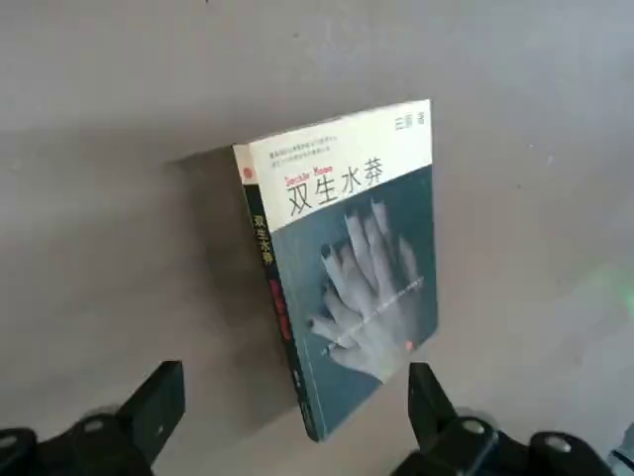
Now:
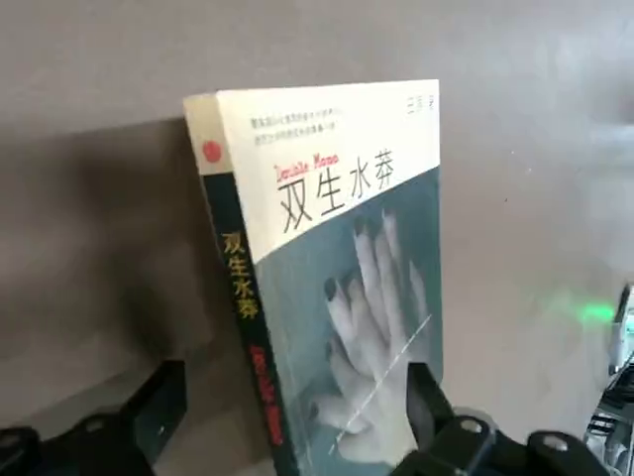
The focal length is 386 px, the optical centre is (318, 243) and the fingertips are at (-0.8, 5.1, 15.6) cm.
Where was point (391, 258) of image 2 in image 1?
[381, 233]
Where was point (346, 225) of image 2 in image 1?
[338, 211]
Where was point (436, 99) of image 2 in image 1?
[427, 115]
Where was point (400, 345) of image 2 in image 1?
[389, 296]
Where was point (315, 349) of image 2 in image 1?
[312, 286]
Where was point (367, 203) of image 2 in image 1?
[357, 196]
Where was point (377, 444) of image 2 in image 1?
[363, 360]
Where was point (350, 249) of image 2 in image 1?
[342, 226]
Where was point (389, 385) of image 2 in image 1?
[377, 323]
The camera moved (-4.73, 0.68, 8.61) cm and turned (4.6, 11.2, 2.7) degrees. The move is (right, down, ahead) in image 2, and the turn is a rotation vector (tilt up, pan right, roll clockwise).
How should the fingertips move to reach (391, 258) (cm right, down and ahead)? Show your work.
Same point in image 1: (381, 233)
Lens distortion: small
Corrected for the turn = (381, 233) rotated by (-4.6, -11.2, -2.7) degrees = (305, 263)
Disparity in x = 305 − 391 = -86 px
Pixels from centre = 305 − 318 = -13 px
Depth = (focal length × move right − pixels from centre × move ahead) ÷ disparity = (386 × (-4.73) − (-13) × 8.61) ÷ (-86) = (-1825.78 − (-111.93)) ÷ (-86) = -1713.85 ÷ (-86) = 19.9 cm
Right of the camera = (x − centre x) × depth ÷ focal length = (391 − 318) × 19.9 ÷ 386 = 3.8 cm
Down from the camera = (y − centre y) × depth ÷ focal length = (258 − 243) × 19.9 ÷ 386 = 0.8 cm
From the fingertips = (right, down, depth) − fingertips = (3.8, 0.8, 19.9) − (-0.8, 5.1, 15.6) = (4.6, -4.3, 4.3) cm
Between the fingers? no
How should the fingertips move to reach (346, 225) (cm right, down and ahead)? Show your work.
Same point in image 1: (338, 211)
Lens distortion: small
Corrected for the turn = (338, 211) rotated by (-4.6, -11.2, -2.7) degrees = (261, 243)
Disparity in x = 261 − 346 = -85 px
Pixels from centre = 261 − 318 = -57 px
Depth = (focal length × move right − pixels from centre × move ahead) ÷ disparity = (386 × (-4.73) − (-57) × 8.61) ÷ (-85) = (-1825.78 − (-490.77)) ÷ (-85) = -1335.01 ÷ (-85) = 15.7 cm
Right of the camera = (x − centre x) × depth ÷ focal length = (346 − 318) × 15.7 ÷ 386 = 1.1 cm
Down from the camera = (y − centre y) × depth ÷ focal length = (225 − 243) × 15.7 ÷ 386 = -0.7 cm
From the fingertips = (right, down, depth) − fingertips = (1.1, -0.7, 15.7) − (-0.8, 5.1, 15.6) = (1.9, -5.8, 0.1) cm
Between the fingers? no
